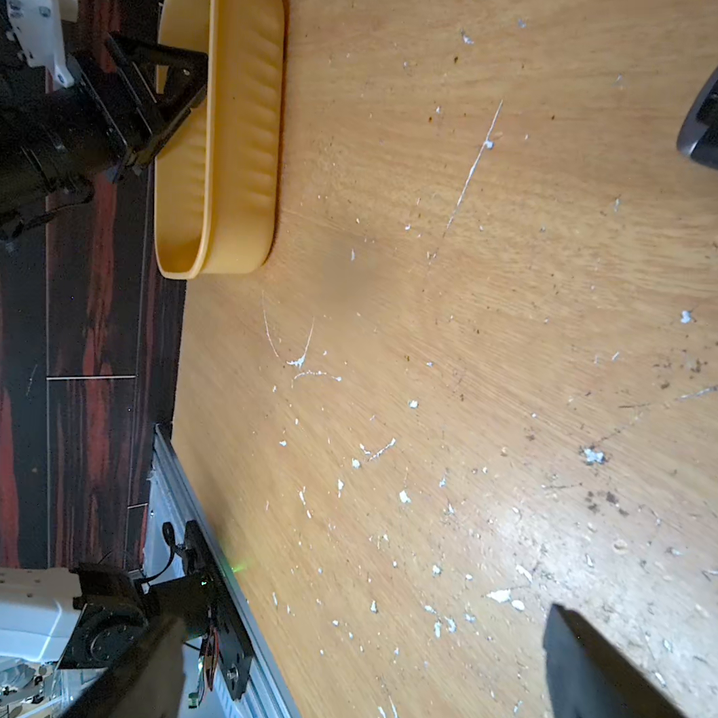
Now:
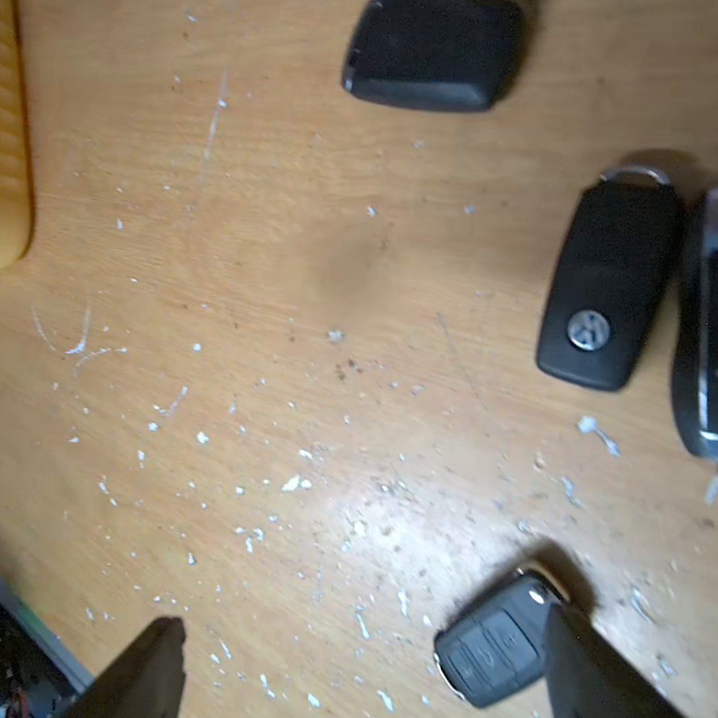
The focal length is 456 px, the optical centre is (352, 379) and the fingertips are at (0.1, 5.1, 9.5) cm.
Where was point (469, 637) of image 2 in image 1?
out of view
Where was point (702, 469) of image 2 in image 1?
out of view
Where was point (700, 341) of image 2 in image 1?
out of view
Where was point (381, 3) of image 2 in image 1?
out of view
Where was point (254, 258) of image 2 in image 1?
[498, 330]
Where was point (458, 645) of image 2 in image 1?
out of view
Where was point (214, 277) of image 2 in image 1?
[445, 337]
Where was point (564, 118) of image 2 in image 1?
out of view
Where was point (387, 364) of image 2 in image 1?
[668, 522]
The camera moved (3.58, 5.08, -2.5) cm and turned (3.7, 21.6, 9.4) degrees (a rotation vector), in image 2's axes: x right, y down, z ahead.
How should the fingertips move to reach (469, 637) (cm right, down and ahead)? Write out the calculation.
In image 1: out of view, so can't triangulate
Depth ~ 18.6 cm
Right of the camera ~ 4.8 cm
Down from the camera ~ 9.9 cm
From the fingertips = (right, down, depth) - fingertips = (4.8, 9.9, 18.6) - (0.1, 5.1, 9.5) = (4.7, 4.8, 9.1) cm
If I closed now, would that point be between the fingertips? no
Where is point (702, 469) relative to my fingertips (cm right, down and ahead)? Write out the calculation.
In image 1: out of view, so can't triangulate
Depth ~ 15.3 cm
Right of the camera = (x - centre x) * depth / focal length = (702 - 352) * 15.3 / 456 = 11.7 cm
Down from the camera = (y - centre y) * depth / focal length = (469 - 379) * 15.3 / 456 = 3.0 cm
From the fingertips = (right, down, depth) - fingertips = (11.7, 3.0, 15.3) - (0.1, 5.1, 9.5) = (11.6, -2.1, 5.8) cm
If I closed now, would that point be between the fingertips? no
